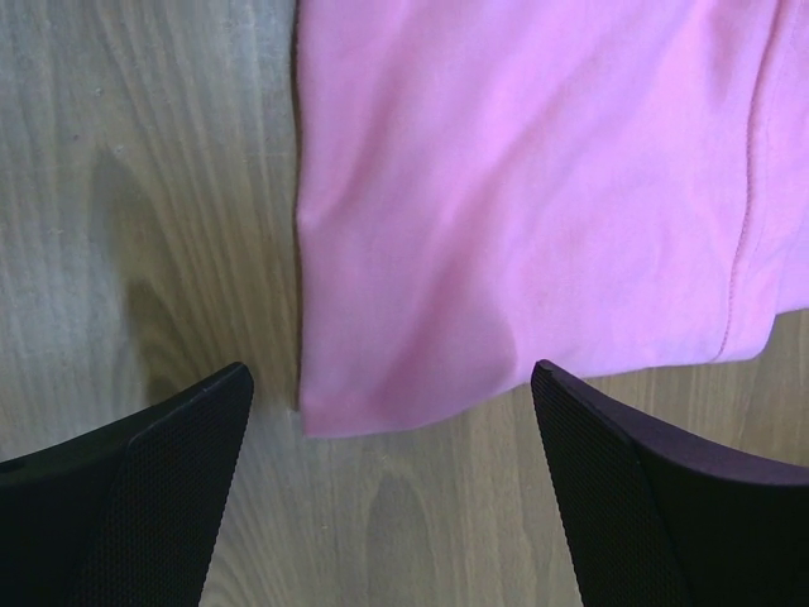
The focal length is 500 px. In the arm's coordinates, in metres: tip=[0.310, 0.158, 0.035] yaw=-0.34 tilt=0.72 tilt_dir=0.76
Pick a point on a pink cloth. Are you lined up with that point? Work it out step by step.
Pink cloth: pixel (565, 182)
Spot straight below the gripper: (381, 365)
Offset right in the image ≈ 0.069 m
Offset up in the image ≈ 0.054 m
Image right, in the arm's axes = (cos(yaw), sin(yaw)) = (cos(-0.34), sin(-0.34)) = (0.943, -0.333)
Image up, in the arm's axes = (-sin(yaw), cos(yaw)) = (0.333, 0.943)
Move = offset right · image right + offset up · image up = 0.069 · (0.943, -0.333) + 0.054 · (0.333, 0.943) = (0.083, 0.028) m
New position = tip + move = (0.310, 0.158) + (0.083, 0.028) = (0.393, 0.186) m
Length of the move = √(0.083² + 0.028²) = 0.088 m
Lined up (within 0.02 m)? 0.088 ≥ 0.02, so no
